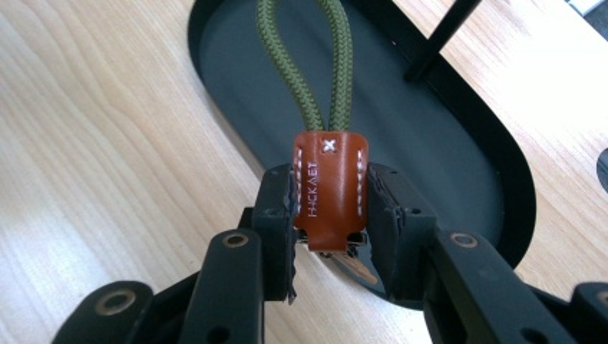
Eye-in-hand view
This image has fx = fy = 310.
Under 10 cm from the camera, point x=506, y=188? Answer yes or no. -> No.
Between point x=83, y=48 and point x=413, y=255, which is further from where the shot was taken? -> Point x=83, y=48.
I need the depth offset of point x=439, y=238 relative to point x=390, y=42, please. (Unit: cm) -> About -19.0 cm.
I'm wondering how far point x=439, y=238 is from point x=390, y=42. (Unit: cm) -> About 23.1 cm.
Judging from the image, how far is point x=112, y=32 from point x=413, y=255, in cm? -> About 28.4 cm.
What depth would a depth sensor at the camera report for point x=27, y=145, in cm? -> About 22.7 cm.
